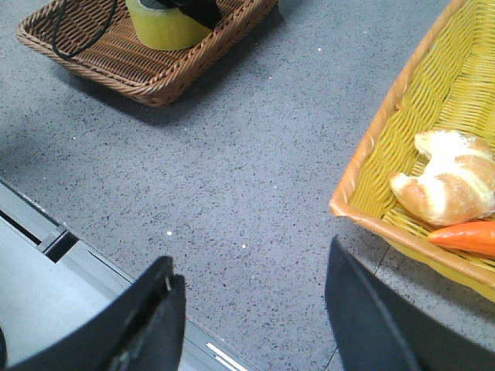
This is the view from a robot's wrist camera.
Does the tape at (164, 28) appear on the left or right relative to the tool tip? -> left
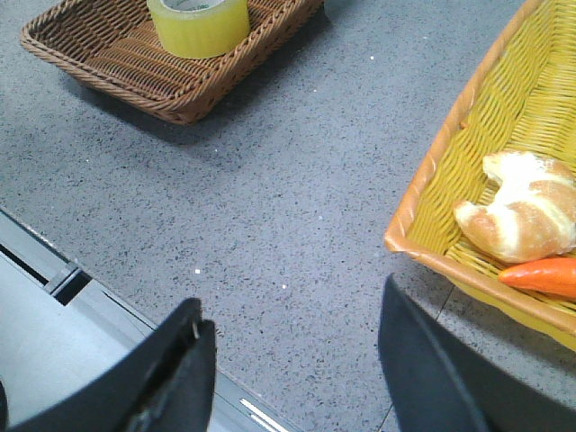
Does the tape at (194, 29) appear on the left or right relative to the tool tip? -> left
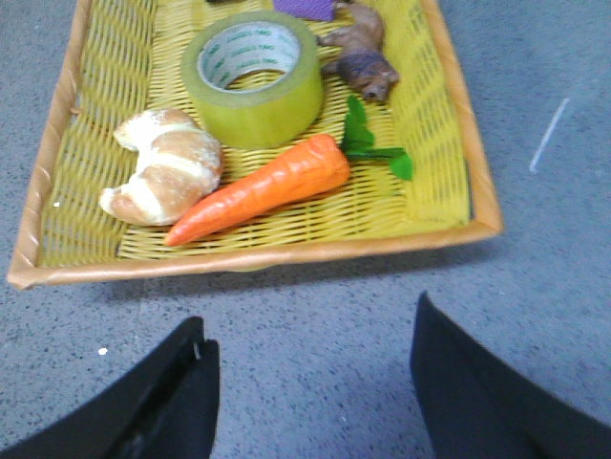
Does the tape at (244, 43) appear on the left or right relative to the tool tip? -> left
